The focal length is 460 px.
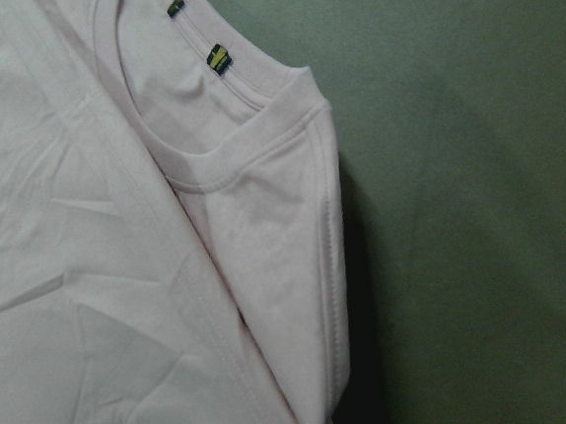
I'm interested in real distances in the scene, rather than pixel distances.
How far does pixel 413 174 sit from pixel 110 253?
0.165 metres

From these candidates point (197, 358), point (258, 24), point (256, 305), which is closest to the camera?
point (256, 305)

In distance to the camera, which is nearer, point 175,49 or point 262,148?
point 262,148

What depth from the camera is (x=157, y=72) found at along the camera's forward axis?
0.256 metres

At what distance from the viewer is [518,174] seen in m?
0.205

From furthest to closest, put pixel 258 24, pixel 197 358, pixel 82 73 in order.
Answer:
pixel 82 73 > pixel 258 24 > pixel 197 358

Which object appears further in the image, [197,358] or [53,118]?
[53,118]

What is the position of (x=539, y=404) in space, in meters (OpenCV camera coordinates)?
(0.109, 0.082, 0.192)

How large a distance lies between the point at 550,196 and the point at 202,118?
17.2cm

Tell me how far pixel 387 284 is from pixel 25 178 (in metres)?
0.216

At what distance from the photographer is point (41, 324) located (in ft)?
0.834

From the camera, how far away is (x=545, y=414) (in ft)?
0.628

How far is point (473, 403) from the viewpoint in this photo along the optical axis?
19.9cm

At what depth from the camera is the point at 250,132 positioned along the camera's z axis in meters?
0.218

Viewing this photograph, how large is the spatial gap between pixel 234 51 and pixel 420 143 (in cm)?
10.9

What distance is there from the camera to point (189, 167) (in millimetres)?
238

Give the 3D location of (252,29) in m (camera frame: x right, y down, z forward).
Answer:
(-0.016, -0.098, 0.246)

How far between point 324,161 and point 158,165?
0.103 meters

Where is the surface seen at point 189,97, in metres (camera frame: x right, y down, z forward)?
(-0.051, -0.063, 0.249)

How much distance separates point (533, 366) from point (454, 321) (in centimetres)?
3.6

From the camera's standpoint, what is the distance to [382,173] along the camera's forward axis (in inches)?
8.66

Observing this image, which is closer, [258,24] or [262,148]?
[262,148]

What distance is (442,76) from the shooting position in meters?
0.218
